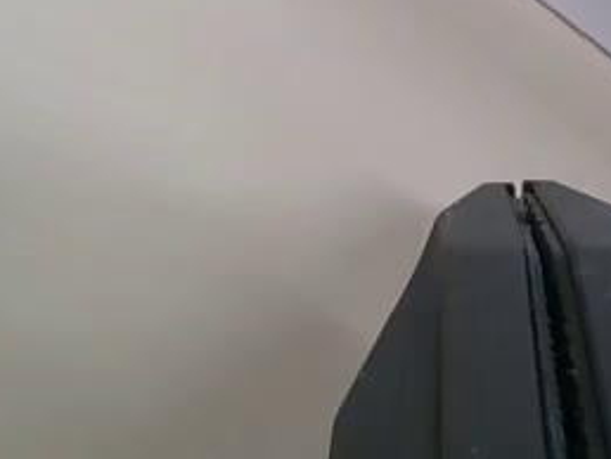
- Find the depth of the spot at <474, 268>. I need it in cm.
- 7.4 cm
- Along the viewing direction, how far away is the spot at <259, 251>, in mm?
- 106 mm
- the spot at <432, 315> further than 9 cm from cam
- no
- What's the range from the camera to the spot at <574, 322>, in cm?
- 6.8 cm
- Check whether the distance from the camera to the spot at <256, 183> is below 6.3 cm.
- no
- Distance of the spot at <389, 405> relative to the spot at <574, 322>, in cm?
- 1.5 cm
